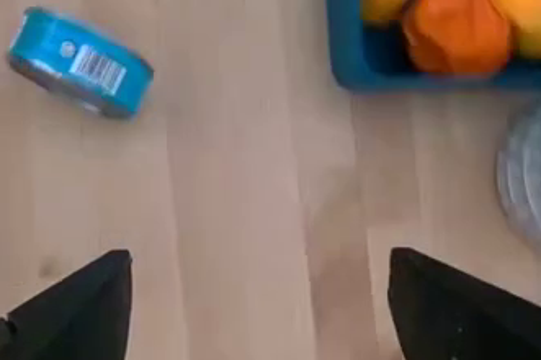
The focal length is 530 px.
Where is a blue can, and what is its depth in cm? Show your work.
Pixel: (64, 54)
Endpoints: (18, 34), (145, 95)
Apparent size = √((145 - 18)² + (95 - 34)²) = 141 px
Real size ≈ 7.9 cm
Distance from the camera = focal length · real size / apparent size = 530 · 7.9 / 141 = 29.7 cm
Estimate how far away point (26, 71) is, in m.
0.33
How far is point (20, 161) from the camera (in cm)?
35.9
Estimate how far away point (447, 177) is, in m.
0.41
